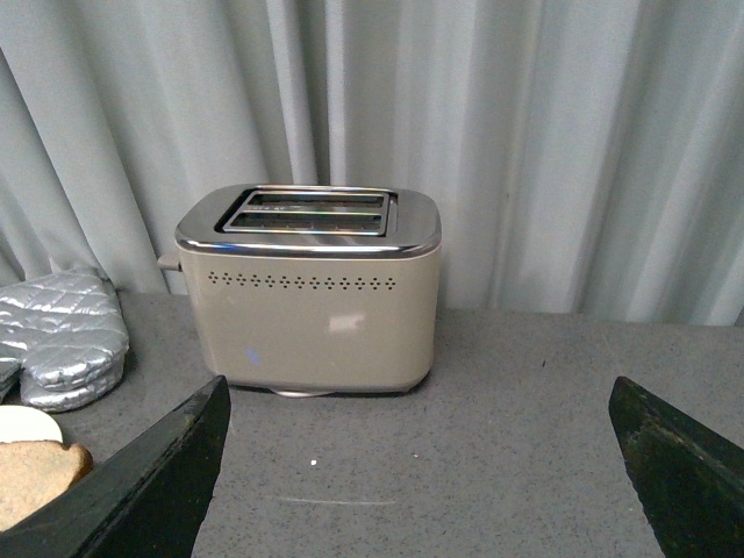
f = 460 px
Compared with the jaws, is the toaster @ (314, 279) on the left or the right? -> It's left for the toaster @ (314, 279).
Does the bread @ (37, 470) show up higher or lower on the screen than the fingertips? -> In the picture, the bread @ (37, 470) appears lower than the fingertips.
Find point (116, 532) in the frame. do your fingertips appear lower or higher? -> In the frame, the fingertips appear higher than point (116, 532).
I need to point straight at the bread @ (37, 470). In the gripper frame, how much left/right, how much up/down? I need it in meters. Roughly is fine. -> Shift 0.30 m left and 0.27 m down.
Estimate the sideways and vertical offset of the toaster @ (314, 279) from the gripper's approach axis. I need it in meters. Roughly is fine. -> You'd move 0.06 m left and 0.13 m down.
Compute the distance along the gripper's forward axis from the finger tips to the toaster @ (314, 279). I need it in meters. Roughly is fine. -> I'd say 0.28 m.
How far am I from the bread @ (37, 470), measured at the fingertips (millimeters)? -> Around 449 mm to the bread @ (37, 470).
